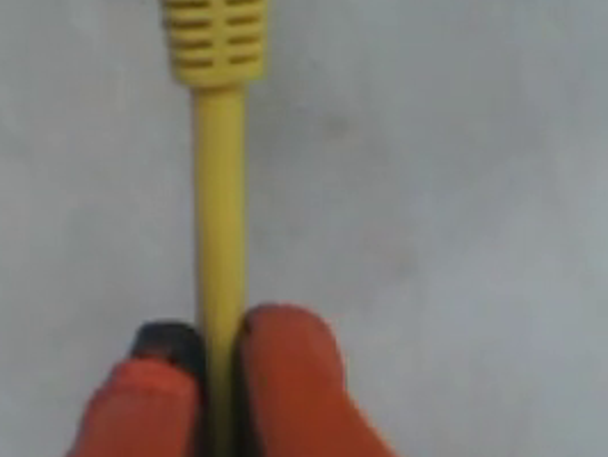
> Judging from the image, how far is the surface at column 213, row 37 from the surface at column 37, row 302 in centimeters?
6.1 cm
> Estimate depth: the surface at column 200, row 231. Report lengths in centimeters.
11.3 cm
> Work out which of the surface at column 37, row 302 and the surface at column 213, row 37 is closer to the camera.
The surface at column 213, row 37
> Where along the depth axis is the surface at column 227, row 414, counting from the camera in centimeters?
11.2 cm
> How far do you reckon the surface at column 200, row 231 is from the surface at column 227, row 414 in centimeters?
1.8 cm
